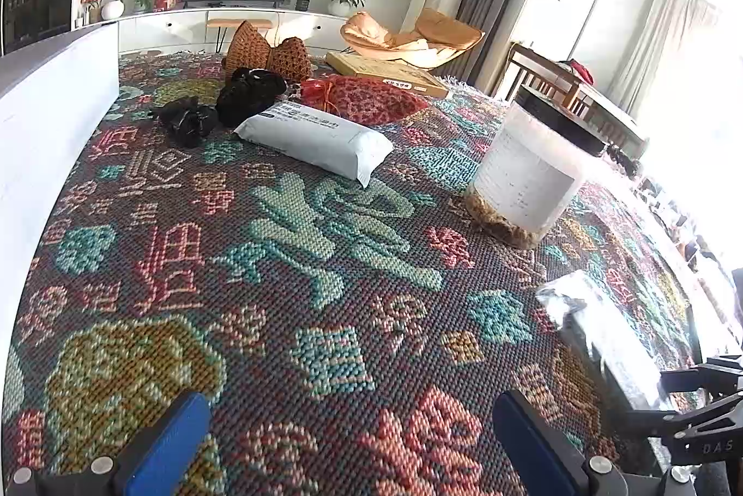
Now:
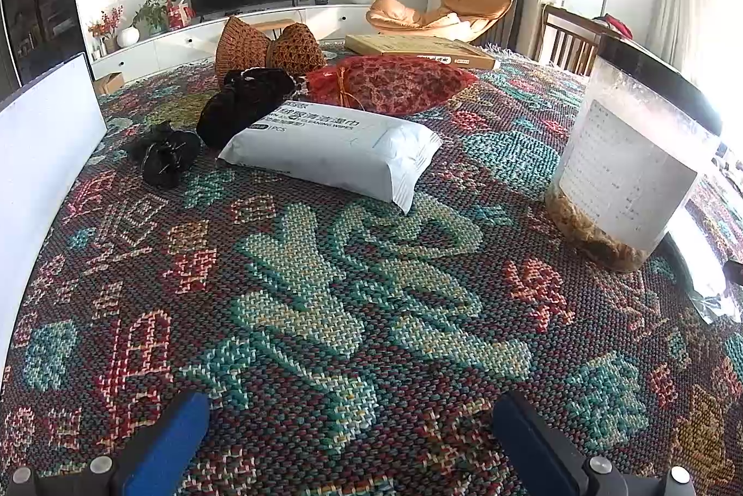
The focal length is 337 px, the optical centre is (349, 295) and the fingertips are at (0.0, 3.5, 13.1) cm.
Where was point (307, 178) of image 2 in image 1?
[297, 157]
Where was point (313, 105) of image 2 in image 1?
[305, 107]
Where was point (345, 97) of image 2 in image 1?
[328, 105]
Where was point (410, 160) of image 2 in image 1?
[370, 156]
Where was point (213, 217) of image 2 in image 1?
[229, 172]
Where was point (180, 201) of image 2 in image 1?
[200, 157]
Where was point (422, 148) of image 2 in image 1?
[379, 150]
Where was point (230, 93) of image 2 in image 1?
[243, 85]
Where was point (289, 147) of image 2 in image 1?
[288, 133]
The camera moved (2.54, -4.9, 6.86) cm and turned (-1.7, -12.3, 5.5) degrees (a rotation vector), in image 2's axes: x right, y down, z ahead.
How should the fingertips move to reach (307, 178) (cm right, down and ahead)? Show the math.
Match in image 1: (297, 157)
Lens distortion: too large to triangulate
Depth by eye: about 18.0 cm
Right of the camera: about -2.4 cm
Down from the camera: about -6.6 cm
Offset = (right, down, depth) - fingertips = (-2.4, -6.6, 18.0) - (0.0, 3.5, 13.1) = (-2.4, -10.1, 4.9) cm
Would closing now pinch that exact spot? no
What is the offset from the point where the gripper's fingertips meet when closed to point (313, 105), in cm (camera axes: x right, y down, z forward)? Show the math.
Match in image 1: (305, 107)
Lens distortion: too large to triangulate
Depth by eye: about 20.1 cm
Right of the camera: about -2.5 cm
Down from the camera: about -12.9 cm
Offset = (right, down, depth) - fingertips = (-2.5, -12.9, 20.1) - (0.0, 3.5, 13.1) = (-2.5, -16.4, 7.0) cm
Would closing now pinch that exact spot? no
